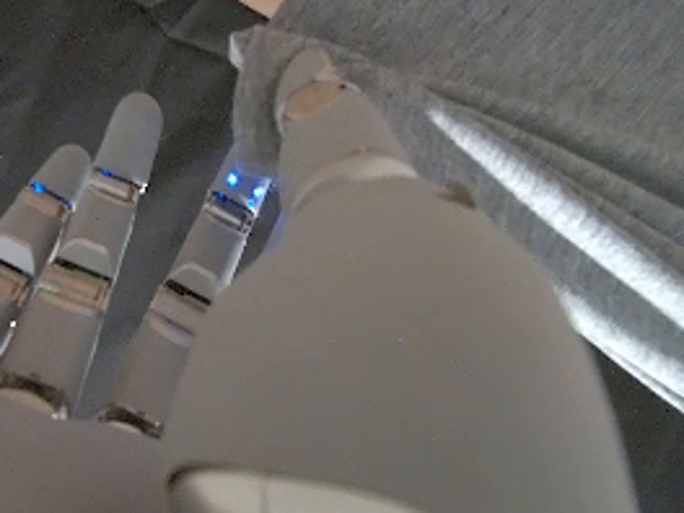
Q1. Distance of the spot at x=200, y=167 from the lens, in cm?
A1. I'd say 59.9 centimeters.

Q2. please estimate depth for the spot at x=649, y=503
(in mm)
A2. 877 millimeters from the camera.

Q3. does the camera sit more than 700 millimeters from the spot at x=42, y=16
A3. nope

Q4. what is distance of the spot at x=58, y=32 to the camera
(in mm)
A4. 532 millimeters from the camera.

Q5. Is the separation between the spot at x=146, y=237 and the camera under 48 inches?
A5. yep

